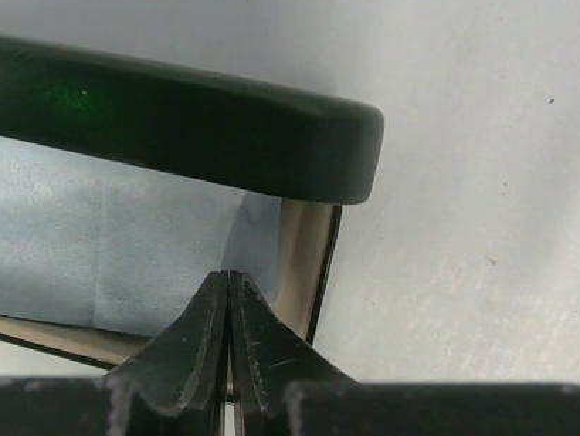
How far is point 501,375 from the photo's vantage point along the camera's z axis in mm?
158

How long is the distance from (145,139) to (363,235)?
0.253ft

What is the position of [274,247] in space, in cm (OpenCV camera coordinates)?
(-0.5, 0.8, 15.9)

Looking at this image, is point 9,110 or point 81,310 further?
point 81,310

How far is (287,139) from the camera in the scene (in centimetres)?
9.8

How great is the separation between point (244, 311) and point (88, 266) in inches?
2.68

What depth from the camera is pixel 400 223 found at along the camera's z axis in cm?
15.6

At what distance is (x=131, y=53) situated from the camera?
0.16 metres

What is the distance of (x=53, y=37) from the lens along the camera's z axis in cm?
15.8

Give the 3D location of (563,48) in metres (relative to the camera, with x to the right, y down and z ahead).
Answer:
(0.070, -0.043, 0.150)

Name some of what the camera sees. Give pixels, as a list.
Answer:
- lid (85, 107)

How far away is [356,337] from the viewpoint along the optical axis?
159 mm

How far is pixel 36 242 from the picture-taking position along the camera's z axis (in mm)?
161

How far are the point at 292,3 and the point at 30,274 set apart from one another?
0.361 feet

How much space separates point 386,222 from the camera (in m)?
0.16

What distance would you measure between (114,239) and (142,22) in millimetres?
63
